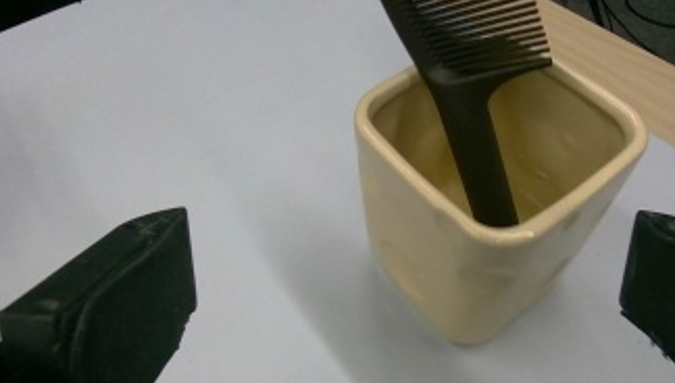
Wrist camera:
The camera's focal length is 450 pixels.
Operator: The comb at (469, 42) is how far from the camera?
Robot: 155 millimeters
Operator: Would you say the cup at (490, 261) lies more than 300 millimeters from where the camera is? Reply YES or NO.
Robot: NO
Operator: Could you estimate how far the surface at (11, 44) is from the camera?
Robot: 411 millimeters
Operator: What's the depth to the surface at (646, 19)?
Robot: 1299 millimeters
Operator: Is the surface at (569, 207) less than 190 millimeters away from where the picture was taken? Reply YES or NO.
Robot: YES
Operator: What distance separates the surface at (601, 209) from the camera?
Robot: 155 millimeters
